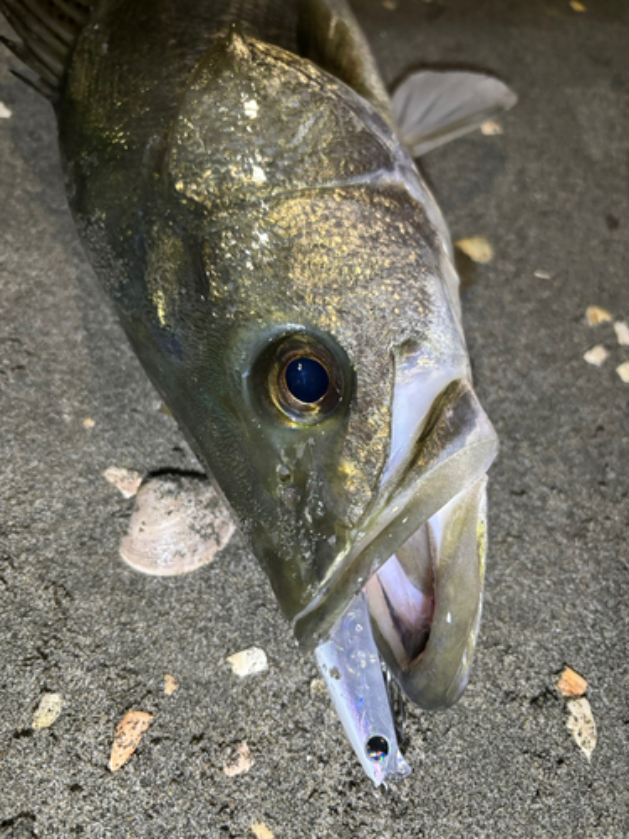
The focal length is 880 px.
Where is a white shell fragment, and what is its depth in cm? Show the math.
Pixel: (176, 526)
Edge pixels: (124, 561), (217, 497)
Span in pixels = √((217 − 124)² + (561 − 497)²) = 113 px
Real span ≈ 3.3 cm
Depth = focal length × real span / span in pixels = 880 × 3.3 / 113 = 25.7 cm
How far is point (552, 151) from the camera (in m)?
0.365
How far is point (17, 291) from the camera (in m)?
0.294
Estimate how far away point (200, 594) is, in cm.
25.6
